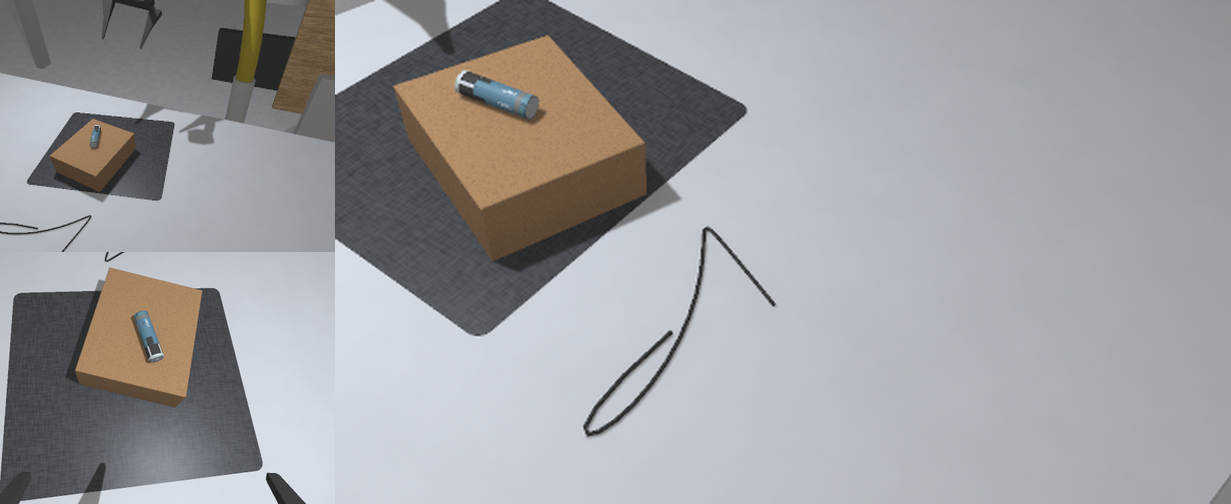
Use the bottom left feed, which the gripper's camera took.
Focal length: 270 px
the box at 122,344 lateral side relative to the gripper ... left
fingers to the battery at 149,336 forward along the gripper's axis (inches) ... 10
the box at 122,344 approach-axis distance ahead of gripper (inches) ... 10
